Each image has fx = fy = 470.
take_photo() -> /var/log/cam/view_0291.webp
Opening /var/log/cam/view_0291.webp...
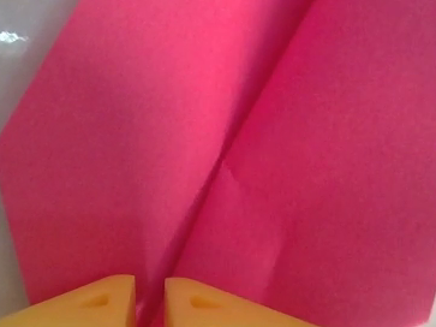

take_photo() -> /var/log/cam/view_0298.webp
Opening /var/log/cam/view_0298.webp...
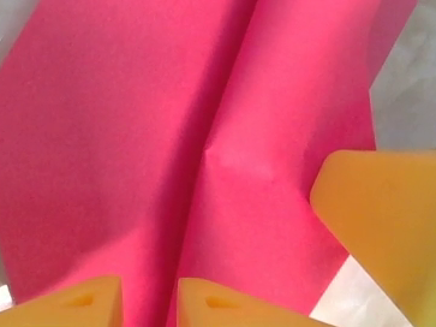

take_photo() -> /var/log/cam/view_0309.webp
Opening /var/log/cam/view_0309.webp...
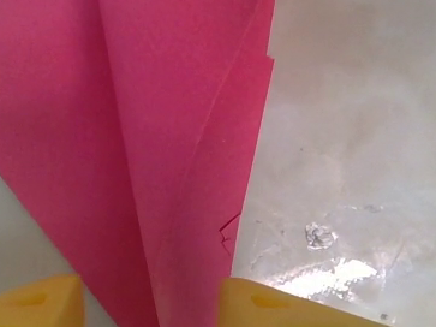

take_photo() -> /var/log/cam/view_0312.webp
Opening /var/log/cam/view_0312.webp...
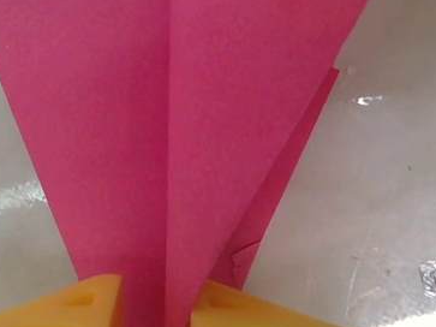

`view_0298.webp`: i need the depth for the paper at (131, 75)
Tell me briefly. 10.1 centimeters or so.
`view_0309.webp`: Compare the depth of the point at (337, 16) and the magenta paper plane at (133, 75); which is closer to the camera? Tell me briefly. The magenta paper plane at (133, 75).
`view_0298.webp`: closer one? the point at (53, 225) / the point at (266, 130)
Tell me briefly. Looks like the point at (53, 225).
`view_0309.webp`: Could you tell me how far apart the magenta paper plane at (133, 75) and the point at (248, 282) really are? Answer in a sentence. I'd say 4.8 centimeters.
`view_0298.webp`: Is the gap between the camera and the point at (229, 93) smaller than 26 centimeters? yes
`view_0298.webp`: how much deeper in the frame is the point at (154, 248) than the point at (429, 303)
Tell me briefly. Around 2.8 centimeters, I think.
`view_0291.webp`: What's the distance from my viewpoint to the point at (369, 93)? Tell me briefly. 10.4 centimeters from the camera.
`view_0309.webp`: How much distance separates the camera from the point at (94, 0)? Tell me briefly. 10.5 centimeters, roughly.
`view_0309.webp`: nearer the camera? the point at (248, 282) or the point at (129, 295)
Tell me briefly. the point at (248, 282)
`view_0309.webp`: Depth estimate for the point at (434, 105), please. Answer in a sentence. It's roughly 13.1 centimeters from the lens.
